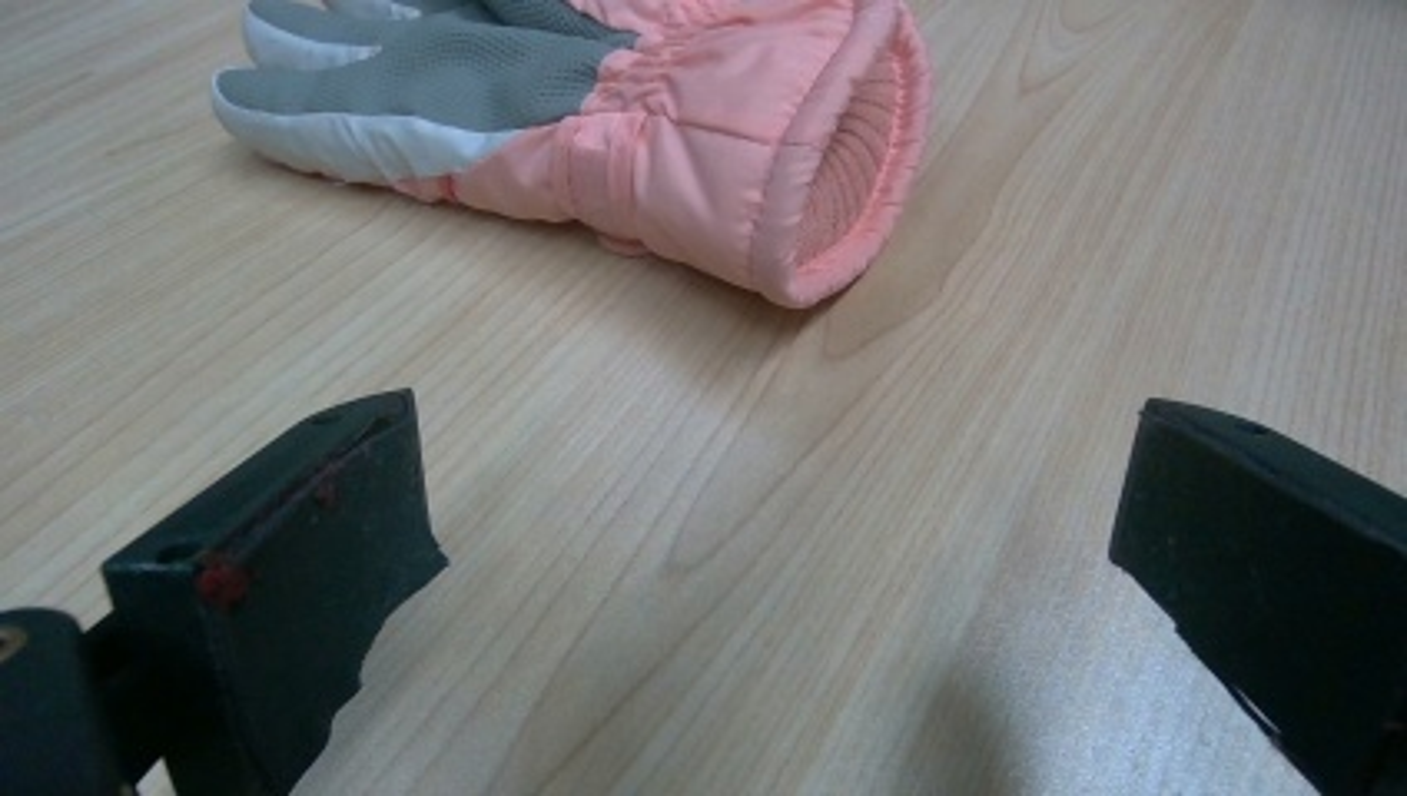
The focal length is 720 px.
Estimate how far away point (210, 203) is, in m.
0.201
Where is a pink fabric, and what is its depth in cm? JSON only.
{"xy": [731, 160], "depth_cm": 14.1}
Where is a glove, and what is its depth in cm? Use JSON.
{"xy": [705, 124], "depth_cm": 14.4}
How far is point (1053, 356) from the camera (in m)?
0.155
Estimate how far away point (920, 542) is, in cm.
12.9
